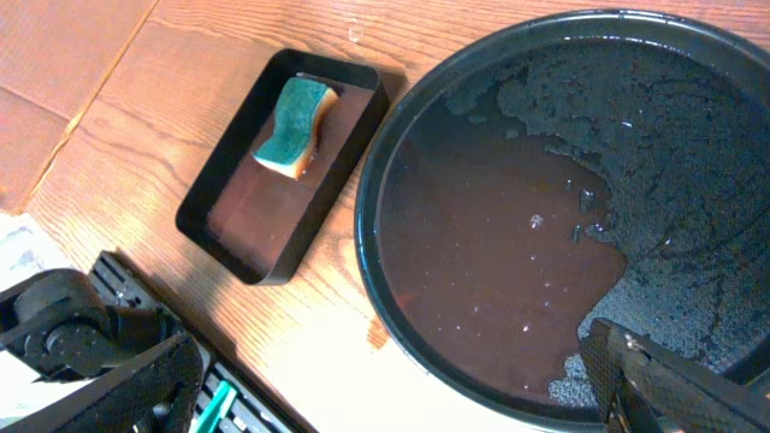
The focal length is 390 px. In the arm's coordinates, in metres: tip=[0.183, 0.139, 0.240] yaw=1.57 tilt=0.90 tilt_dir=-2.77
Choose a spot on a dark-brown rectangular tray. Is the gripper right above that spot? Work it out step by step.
Dark-brown rectangular tray: at (260, 217)
Spot straight below the gripper: (514, 372)
Error right in the image ≈ -0.277 m
Error up in the image ≈ 0.173 m
Image right, in the arm's axes = (cos(yaw), sin(yaw)) = (cos(1.57), sin(1.57)) = (0.001, 1.000)
Image up, in the arm's axes = (-sin(yaw), cos(yaw)) = (-1.000, 0.001)
Move = error right · image right + error up · image up = -0.277 · (0.001, 1.000) + 0.173 · (-1.000, 0.001) = (-0.173, -0.277) m
New position = tip + move = (0.183, 0.139) + (-0.173, -0.277) = (0.010, -0.138) m
Distance to move = √((-0.173)² + (-0.277)²) = 0.327 m
Lined up (within 0.02 m)? 0.327 ≥ 0.02, so no
